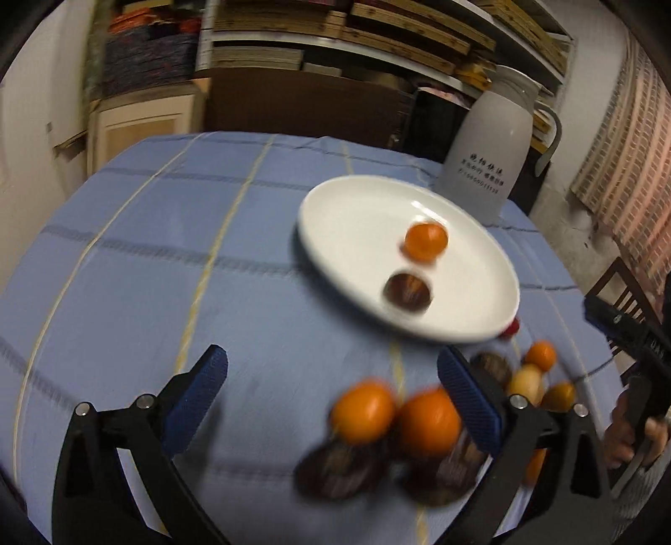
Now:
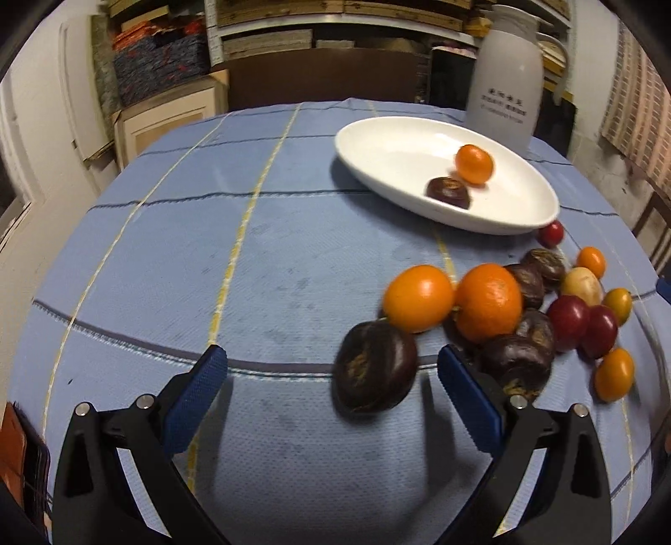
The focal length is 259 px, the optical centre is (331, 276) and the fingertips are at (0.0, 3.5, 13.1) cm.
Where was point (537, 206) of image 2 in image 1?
[496, 305]
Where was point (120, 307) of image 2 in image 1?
[75, 372]
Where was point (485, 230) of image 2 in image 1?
[438, 338]
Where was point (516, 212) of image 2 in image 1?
[473, 314]
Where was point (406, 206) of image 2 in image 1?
[362, 308]
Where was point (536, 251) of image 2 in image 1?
[486, 357]
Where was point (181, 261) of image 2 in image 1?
[131, 335]
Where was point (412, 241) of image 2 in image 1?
[365, 342]
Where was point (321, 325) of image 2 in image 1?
[271, 432]
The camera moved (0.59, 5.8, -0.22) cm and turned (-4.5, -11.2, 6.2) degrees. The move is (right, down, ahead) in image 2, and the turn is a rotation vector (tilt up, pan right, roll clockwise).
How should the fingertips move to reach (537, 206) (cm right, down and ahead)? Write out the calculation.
Match in image 1: (496, 305)
Lens distortion: too large to triangulate
Depth by eye ≈ 20.9 cm
Right of the camera ≈ 22.5 cm
Down from the camera ≈ -7.6 cm
Offset = (right, down, depth) - fingertips = (22.5, -7.6, 20.9) - (0.0, 3.5, 13.1) = (22.5, -11.1, 7.8) cm
Between the fingers? no
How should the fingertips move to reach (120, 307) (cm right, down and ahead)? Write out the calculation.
Match in image 1: (75, 372)
Lens distortion: too large to triangulate
Depth by eye ≈ 15.3 cm
Right of the camera ≈ -16.7 cm
Down from the camera ≈ 2.5 cm
Offset = (right, down, depth) - fingertips = (-16.7, 2.5, 15.3) - (0.0, 3.5, 13.1) = (-16.7, -1.0, 2.2) cm
Between the fingers? no
